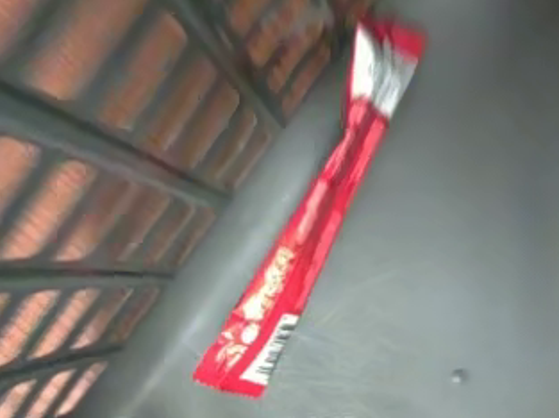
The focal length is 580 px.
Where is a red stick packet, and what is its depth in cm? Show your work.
Location: (302, 227)
Endpoints: (225, 391), (398, 22)
Apparent size = √((398 − 225)² + (391 − 22)²) = 408 px
Actual size ≈ 15.9 cm
Depth = focal length × actual size ÷ apparent size = 580 × 15.9 ÷ 408 = 22.6 cm
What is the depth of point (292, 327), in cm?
23.4
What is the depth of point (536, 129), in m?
0.225
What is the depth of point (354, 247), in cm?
23.3
